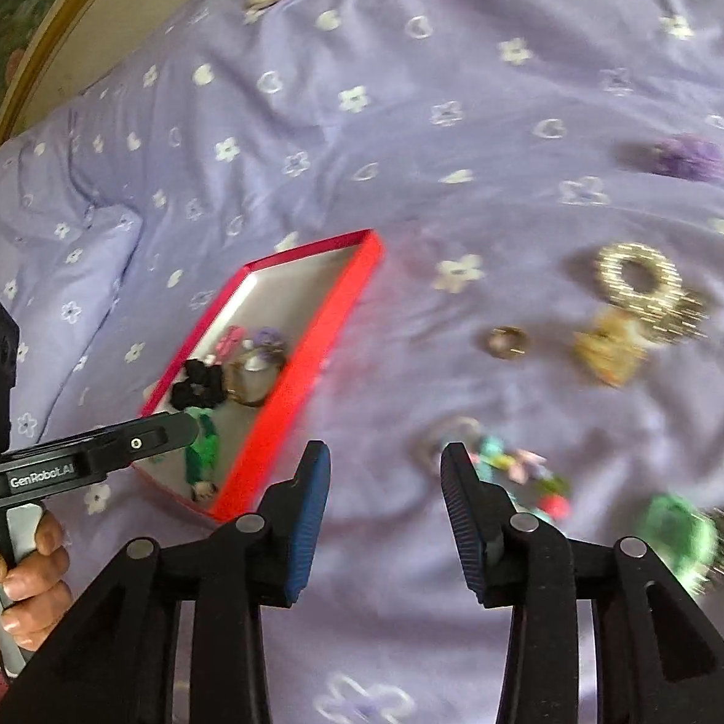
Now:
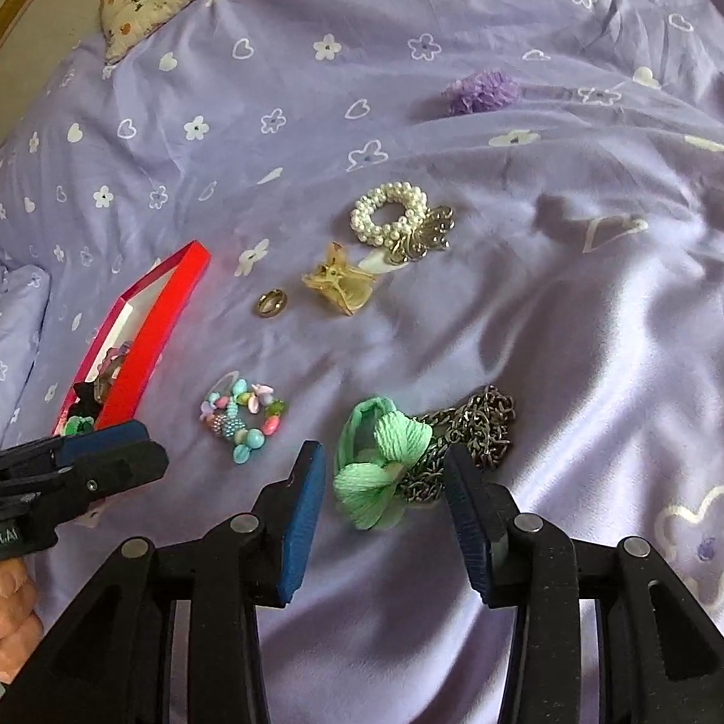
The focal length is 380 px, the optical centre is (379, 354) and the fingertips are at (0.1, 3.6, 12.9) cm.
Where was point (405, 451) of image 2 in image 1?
[707, 555]
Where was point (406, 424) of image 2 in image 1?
[708, 530]
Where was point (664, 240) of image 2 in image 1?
out of view
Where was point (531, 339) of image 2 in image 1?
out of view
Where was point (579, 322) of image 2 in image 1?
out of view
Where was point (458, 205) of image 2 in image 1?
[705, 293]
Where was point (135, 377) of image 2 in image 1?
[298, 384]
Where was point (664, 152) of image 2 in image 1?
out of view
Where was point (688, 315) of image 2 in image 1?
out of view
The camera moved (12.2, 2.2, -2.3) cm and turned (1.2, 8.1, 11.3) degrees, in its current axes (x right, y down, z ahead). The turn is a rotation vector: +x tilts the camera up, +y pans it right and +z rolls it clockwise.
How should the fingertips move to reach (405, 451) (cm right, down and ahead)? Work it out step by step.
Same point in image 1: (707, 555)
Lens distortion: too large to triangulate
Depth by eye: about 13.2 cm
Right of the camera = (x - centre x) * depth / focal length = (405 - 379) * 13.2 / 380 = 0.9 cm
Down from the camera = (y - centre y) * depth / focal length = (451 - 354) * 13.2 / 380 = 3.4 cm
From the fingertips = (right, down, depth) - fingertips = (0.9, 3.4, 13.2) - (0.1, 3.6, 12.9) = (0.8, -0.2, 0.3) cm
Between the fingers? yes
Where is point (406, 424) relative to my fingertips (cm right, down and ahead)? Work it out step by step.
Same point in image 1: (708, 530)
Lens distortion: too large to triangulate
Depth by eye: about 13.7 cm
Right of the camera = (x - centre x) * depth / focal length = (406 - 379) * 13.7 / 380 = 1.0 cm
Down from the camera = (y - centre y) * depth / focal length = (424 - 354) * 13.7 / 380 = 2.5 cm
From the fingertips = (right, down, depth) - fingertips = (1.0, 2.5, 13.7) - (0.1, 3.6, 12.9) = (0.9, -1.1, 0.8) cm
Between the fingers? maybe
